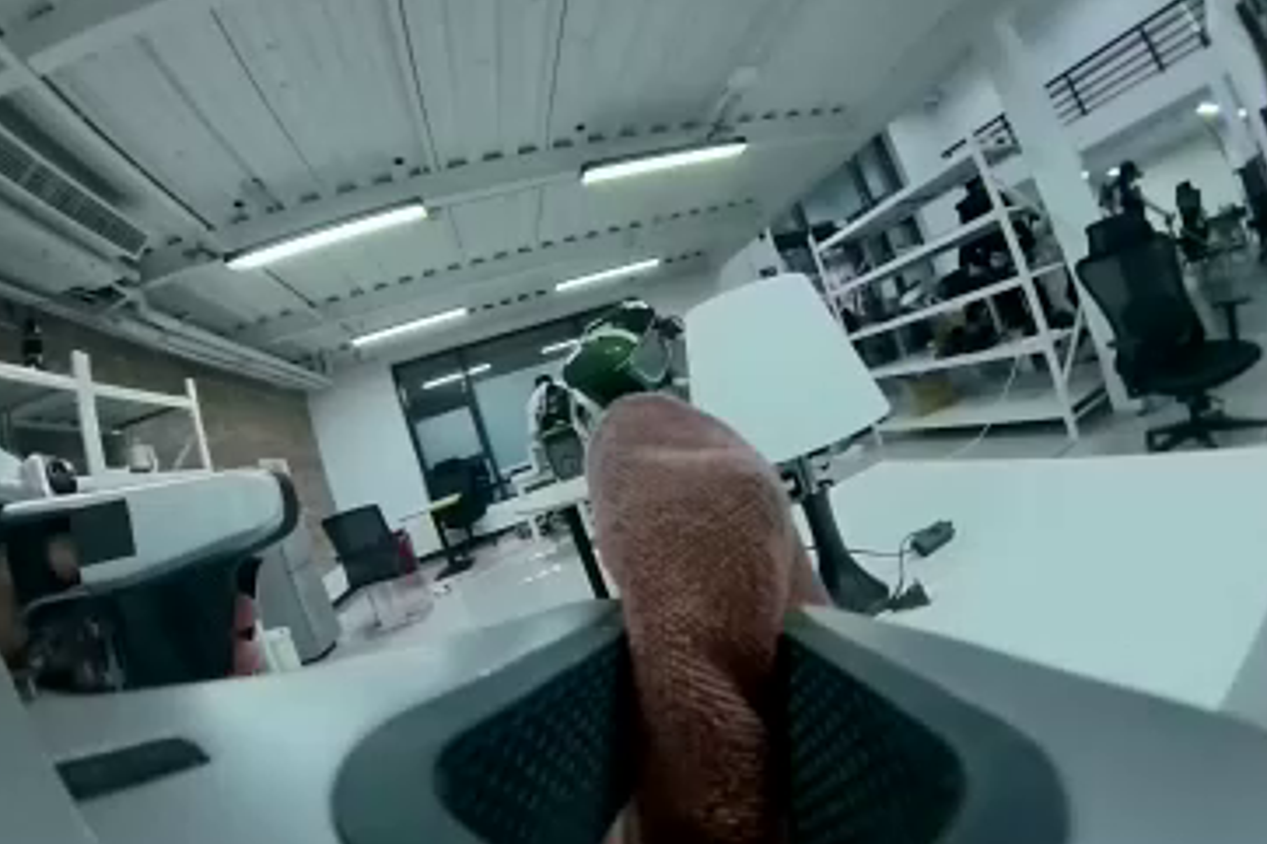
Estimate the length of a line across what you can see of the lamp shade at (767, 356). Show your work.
Actual size ≈ 18.3 cm
Endpoints: (735, 291), (815, 451)
Size in the image = √((815 - 735)² + (451 - 291)²) = 179 px
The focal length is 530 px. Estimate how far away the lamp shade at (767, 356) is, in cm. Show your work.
Depth = focal length × actual size / size in the image = 530 × 18.3 / 179 = 54.2 cm
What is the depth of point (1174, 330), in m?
1.99
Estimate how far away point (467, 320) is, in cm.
511.8
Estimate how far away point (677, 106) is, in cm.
349.1
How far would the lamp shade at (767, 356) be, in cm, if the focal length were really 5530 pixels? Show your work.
Depth = focal length × actual size / size in the image = 5530 × 18.3 / 179 = 565.4 cm
